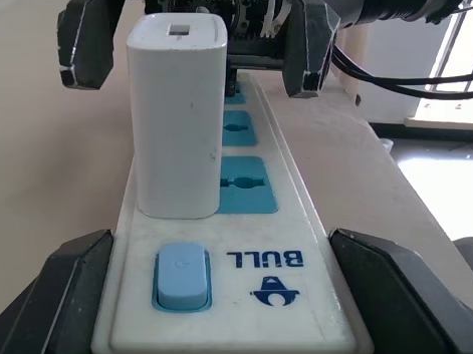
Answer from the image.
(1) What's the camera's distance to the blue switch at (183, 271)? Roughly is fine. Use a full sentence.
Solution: The blue switch at (183, 271) appears at a camera distance of 9 cm.
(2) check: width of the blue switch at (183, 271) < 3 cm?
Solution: yes
